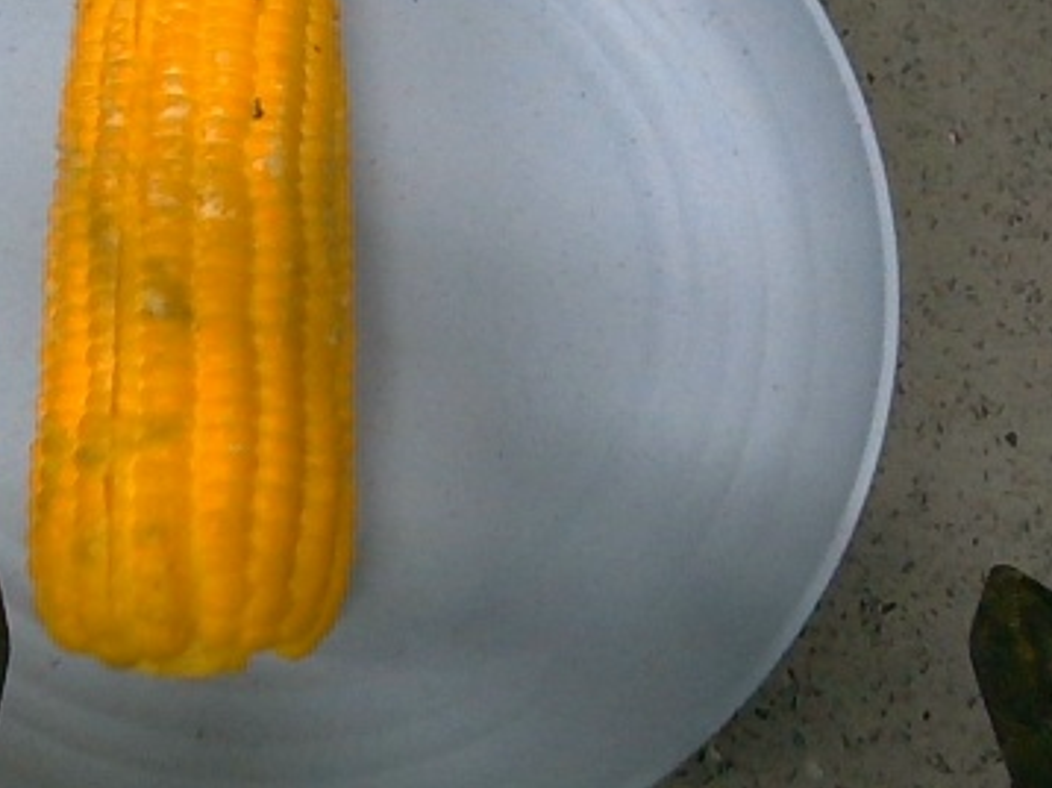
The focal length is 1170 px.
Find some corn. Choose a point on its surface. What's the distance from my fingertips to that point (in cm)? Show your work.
Where the fingertips would meet: at (463, 598), depth ≈ 10.0 cm
Corn: at (189, 454), depth ≈ 16.5 cm
Forward = object depth − fingertip depth = 16.5 − 10.0 = 6.5 cm
Right of the fingertips ≈ -3.3 cm
Down from the fingertips ≈ -0.6 cm
Distance = √(forward² + right² + down²) = √(6.5² + (-3.3)² + (-0.6)²) = 7.3 cm
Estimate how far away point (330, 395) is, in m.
0.179
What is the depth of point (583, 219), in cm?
23.1
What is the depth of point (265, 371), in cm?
17.1
